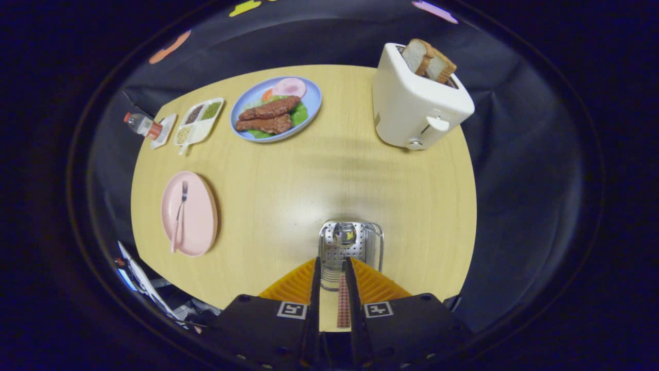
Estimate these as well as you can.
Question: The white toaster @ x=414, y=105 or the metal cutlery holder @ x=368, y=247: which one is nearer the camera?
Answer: white toaster

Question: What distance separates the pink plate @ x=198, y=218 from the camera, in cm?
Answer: 26.9

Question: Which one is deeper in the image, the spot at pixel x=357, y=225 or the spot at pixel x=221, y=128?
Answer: spot at pixel x=221, y=128

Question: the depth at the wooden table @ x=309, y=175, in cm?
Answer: 30.0

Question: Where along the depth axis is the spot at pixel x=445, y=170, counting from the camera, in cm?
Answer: 31.2

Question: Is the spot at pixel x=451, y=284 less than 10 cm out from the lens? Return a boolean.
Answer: False

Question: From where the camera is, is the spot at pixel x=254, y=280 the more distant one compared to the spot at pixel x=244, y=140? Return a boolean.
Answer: False

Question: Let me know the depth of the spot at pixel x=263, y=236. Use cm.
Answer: 27.9

